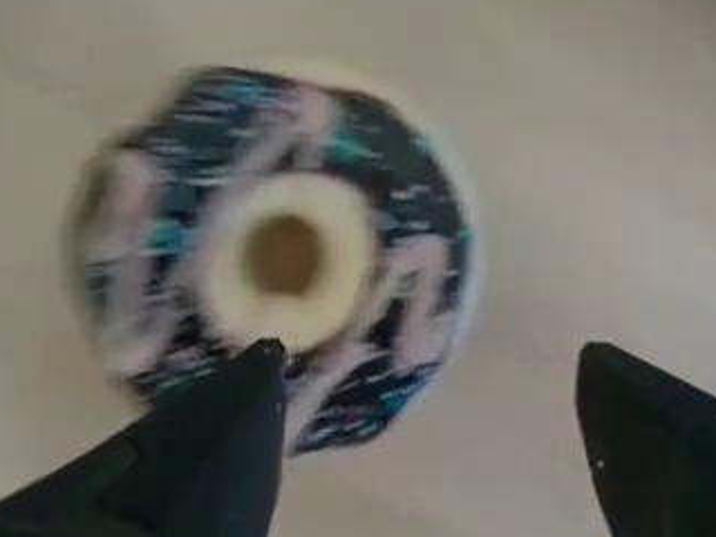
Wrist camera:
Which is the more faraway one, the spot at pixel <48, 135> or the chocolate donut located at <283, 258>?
spot at pixel <48, 135>
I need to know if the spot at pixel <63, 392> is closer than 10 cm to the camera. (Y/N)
N.
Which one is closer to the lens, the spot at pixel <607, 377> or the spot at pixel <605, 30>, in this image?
spot at pixel <607, 377>
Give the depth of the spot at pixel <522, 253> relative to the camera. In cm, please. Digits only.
18.4
